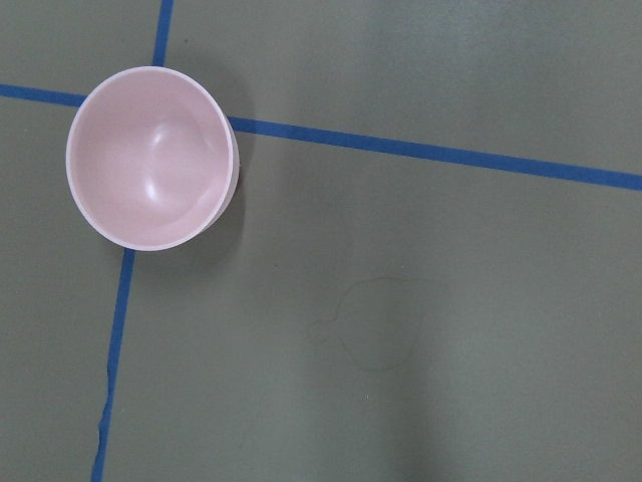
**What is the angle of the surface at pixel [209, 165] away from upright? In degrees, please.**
81

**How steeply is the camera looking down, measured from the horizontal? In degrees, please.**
80

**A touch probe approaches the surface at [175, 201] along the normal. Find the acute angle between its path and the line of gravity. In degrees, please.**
21

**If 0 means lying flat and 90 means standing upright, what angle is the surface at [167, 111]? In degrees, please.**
63

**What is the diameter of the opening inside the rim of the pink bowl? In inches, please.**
4.5

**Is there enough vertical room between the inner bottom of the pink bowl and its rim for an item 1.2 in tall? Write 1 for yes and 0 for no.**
1

